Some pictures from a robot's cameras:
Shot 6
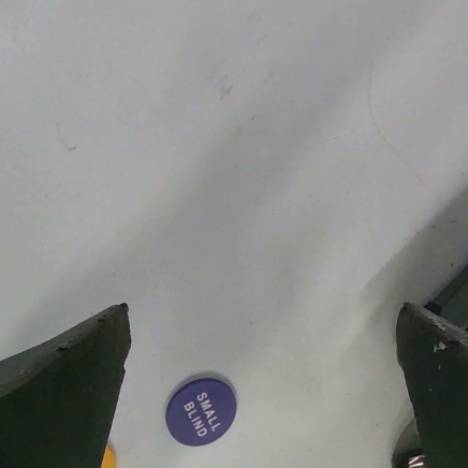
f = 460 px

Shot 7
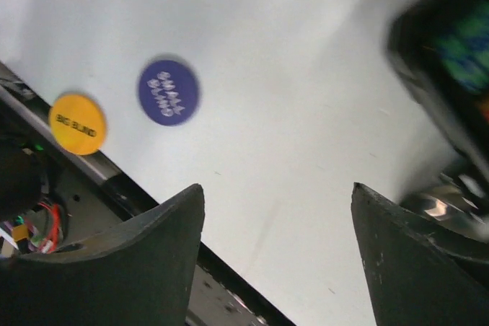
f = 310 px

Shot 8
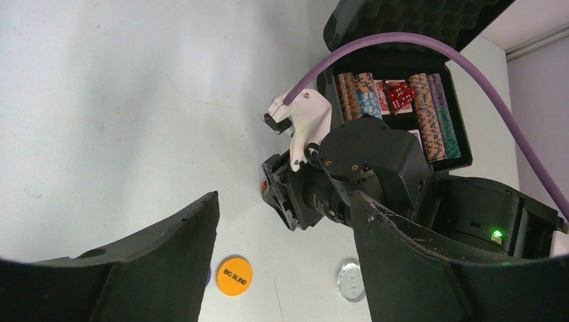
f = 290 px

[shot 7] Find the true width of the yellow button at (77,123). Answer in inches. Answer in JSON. {"estimate_in": 1.9}
